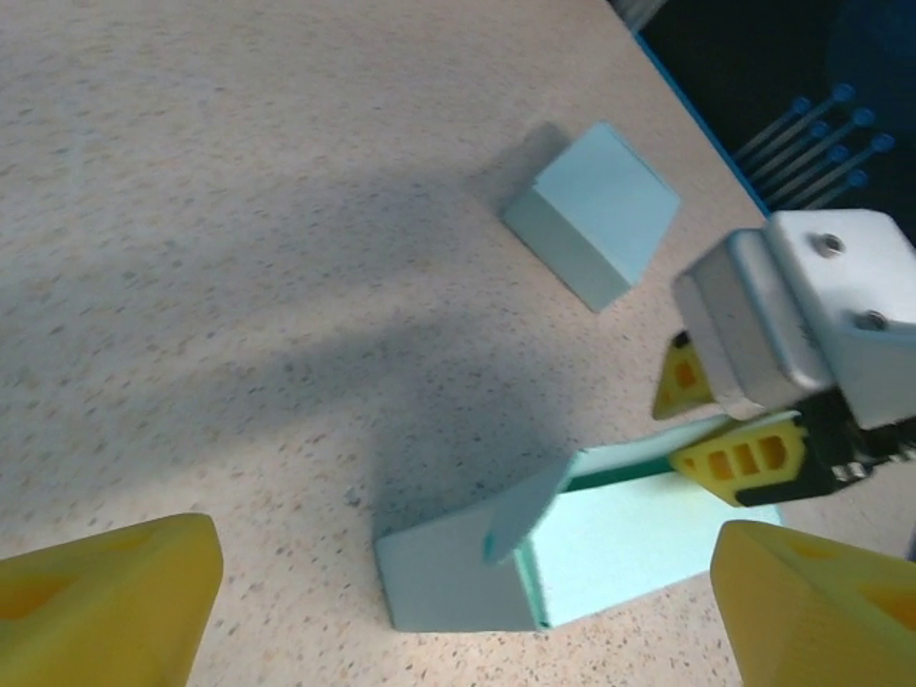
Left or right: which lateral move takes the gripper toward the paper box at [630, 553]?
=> right
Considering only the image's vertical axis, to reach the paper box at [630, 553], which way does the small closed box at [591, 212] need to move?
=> down
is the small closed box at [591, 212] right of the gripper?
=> yes
